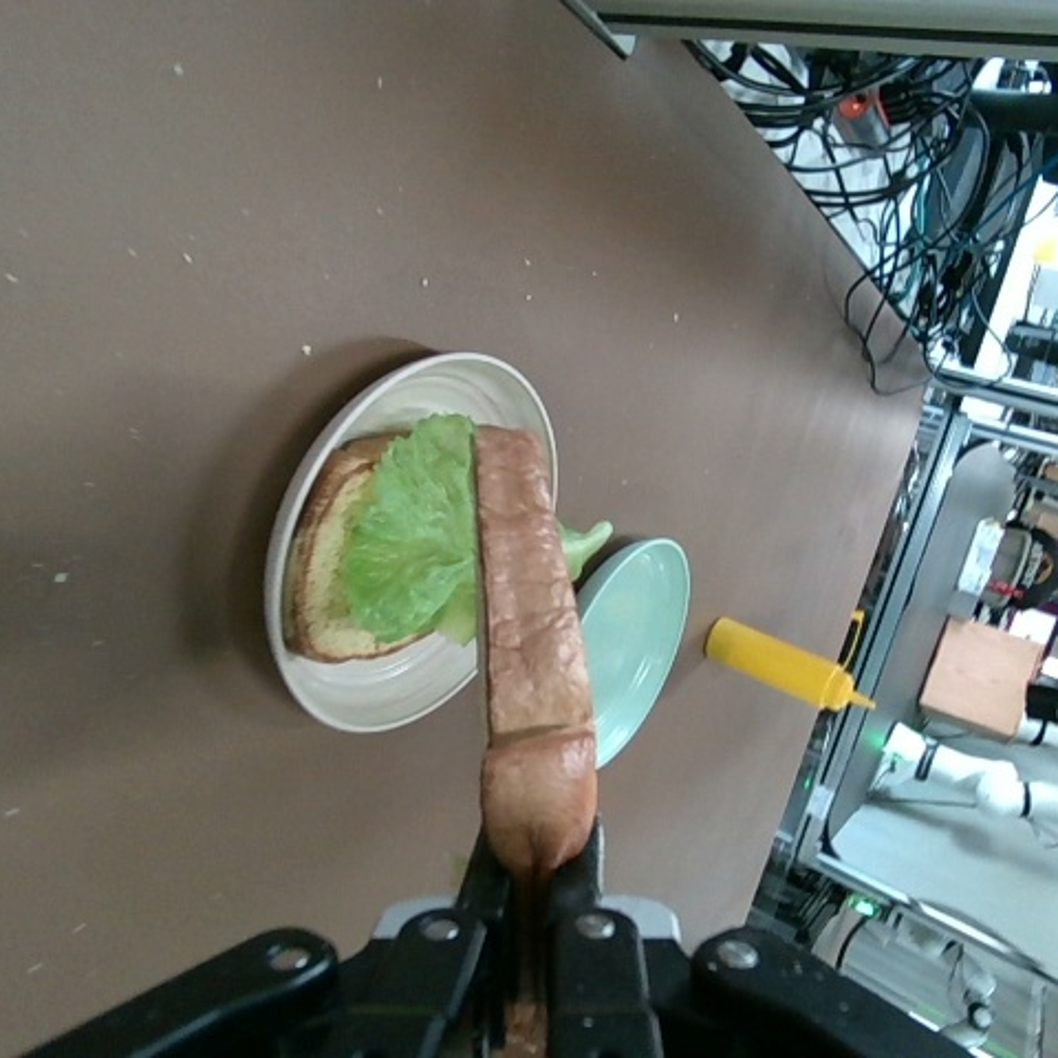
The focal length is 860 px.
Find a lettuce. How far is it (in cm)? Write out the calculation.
Position in the image: (411, 556)
Edge pixels: (408, 435), (408, 635)
Size in the image = 635 − 435 = 200 px
Actual size ≈ 9.3 cm
Depth = focal length × actual size / size in the image = 860 × 9.3 / 200 = 40.0 cm
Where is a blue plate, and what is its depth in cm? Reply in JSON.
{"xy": [635, 596], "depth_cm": 70.3}
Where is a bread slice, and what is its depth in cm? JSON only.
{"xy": [322, 629], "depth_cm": 38.6}
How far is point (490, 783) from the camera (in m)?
0.131
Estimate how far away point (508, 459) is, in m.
0.185
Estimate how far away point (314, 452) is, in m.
0.353
